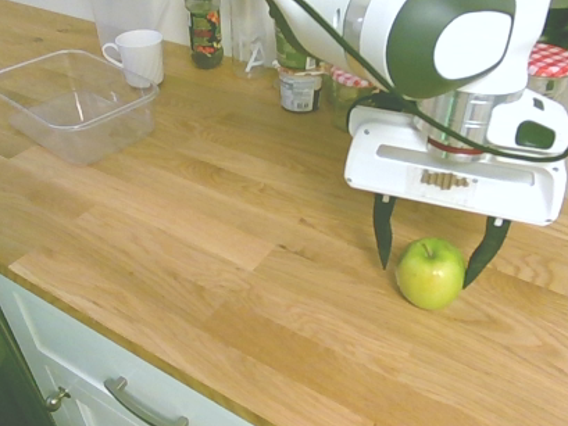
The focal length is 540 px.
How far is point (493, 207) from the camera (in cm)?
50.0
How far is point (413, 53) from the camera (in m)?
0.352
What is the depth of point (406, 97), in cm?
38.4
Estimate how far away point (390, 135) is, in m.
0.501
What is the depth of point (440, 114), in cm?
45.2
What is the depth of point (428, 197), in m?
0.520
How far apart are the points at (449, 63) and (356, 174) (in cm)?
18.7
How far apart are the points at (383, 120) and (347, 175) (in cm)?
6.8
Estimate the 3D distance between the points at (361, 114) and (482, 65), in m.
0.153
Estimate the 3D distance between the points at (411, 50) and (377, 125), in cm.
15.3
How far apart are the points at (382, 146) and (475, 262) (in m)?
0.154
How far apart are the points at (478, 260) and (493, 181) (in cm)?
9.4
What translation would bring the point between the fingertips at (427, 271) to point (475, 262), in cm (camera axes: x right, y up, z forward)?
3.7, 1.3, -4.0
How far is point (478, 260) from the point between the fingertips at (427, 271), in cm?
6.0
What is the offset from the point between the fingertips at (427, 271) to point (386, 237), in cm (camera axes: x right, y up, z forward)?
-4.7, 3.7, -1.6
